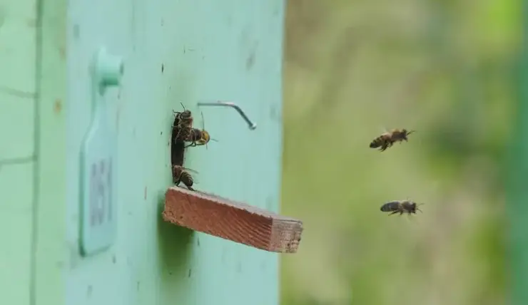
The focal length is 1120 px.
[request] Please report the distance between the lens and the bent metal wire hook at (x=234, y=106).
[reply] About 11.7in
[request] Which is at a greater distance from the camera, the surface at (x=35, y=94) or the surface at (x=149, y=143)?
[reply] The surface at (x=149, y=143)
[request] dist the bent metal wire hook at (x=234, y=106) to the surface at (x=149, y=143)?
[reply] About 1.7in
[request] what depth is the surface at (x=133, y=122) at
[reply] About 9.7in
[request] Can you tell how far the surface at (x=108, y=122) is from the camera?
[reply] About 9.0in
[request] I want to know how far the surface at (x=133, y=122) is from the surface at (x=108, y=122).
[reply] About 0.7in
